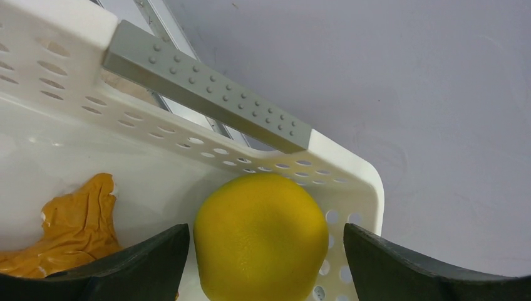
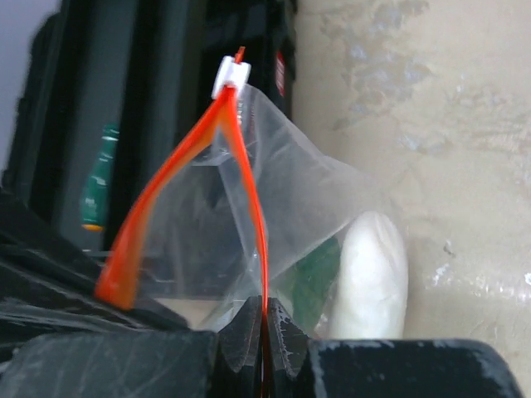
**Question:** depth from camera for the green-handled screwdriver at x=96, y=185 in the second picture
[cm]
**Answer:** roughly 27.4 cm

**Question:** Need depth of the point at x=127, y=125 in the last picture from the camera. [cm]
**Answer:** roughly 29.4 cm

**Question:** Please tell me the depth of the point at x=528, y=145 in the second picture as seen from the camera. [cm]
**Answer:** roughly 31.7 cm

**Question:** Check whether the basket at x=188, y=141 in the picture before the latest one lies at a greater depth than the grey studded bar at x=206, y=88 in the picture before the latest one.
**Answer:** yes

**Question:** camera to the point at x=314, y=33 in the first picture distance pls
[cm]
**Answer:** roughly 14.7 cm

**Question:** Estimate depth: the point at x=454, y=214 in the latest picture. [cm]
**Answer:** roughly 33.3 cm

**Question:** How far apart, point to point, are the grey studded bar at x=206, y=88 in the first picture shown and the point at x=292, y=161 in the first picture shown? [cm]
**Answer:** roughly 5.8 cm

